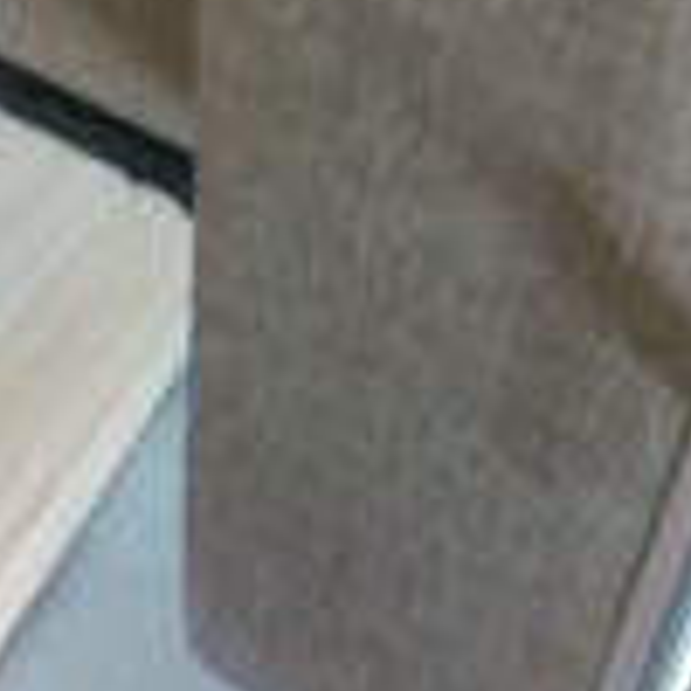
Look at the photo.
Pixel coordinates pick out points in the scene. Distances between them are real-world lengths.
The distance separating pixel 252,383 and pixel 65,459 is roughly 46.8 cm.
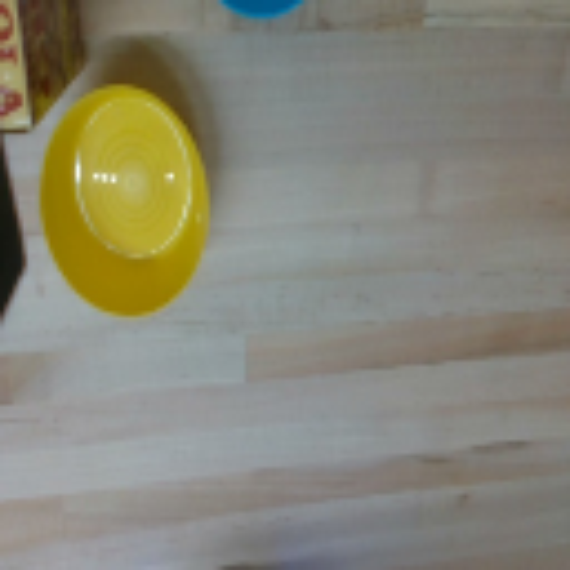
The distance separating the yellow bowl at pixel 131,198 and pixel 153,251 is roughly 3.5 cm.
